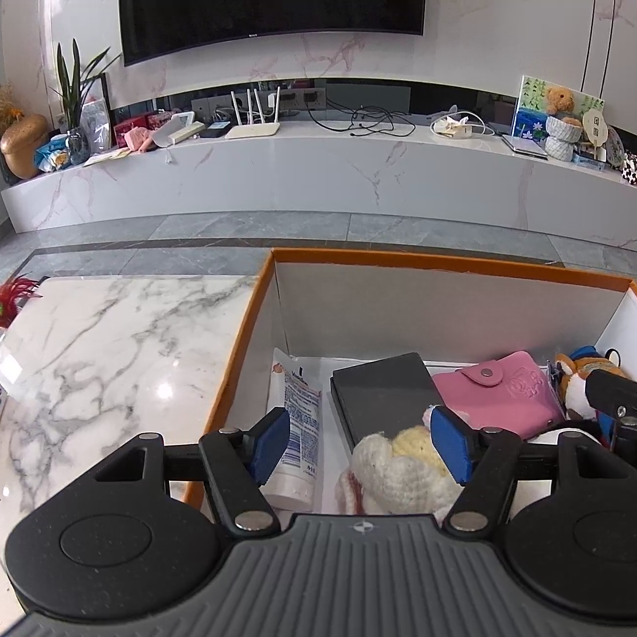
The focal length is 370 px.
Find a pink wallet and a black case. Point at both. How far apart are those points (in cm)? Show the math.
Pink wallet: pixel (508, 392), depth ≈ 27.4 cm
Black case: pixel (386, 397), depth ≈ 25.8 cm
Offset across the image ≈ 10.1 cm
Depth offset = 27.4 - 25.8 = 1.6 cm
Total distance = √(offset across the image² + depth offset²) = √(10.1² + 1.6²) = 10.2 cm
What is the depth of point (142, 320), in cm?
35.3
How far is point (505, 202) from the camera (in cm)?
124.6
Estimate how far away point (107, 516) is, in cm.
5.1
